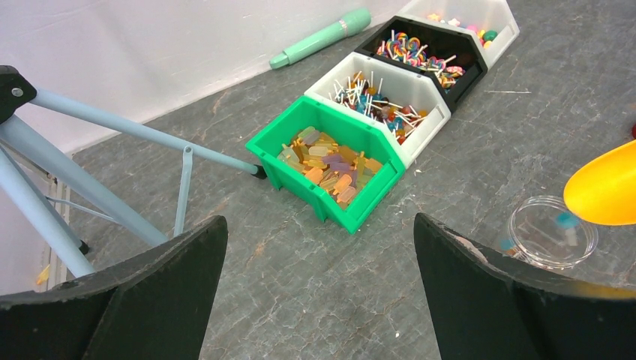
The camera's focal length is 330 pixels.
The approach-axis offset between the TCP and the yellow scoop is 7 centimetres.
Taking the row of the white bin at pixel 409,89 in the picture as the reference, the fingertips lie below it.
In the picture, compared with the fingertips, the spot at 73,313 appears lower.
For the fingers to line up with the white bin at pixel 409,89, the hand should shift 13 centimetres to the right.
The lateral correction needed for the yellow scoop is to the right.
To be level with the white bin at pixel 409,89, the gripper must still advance 33 centimetres.
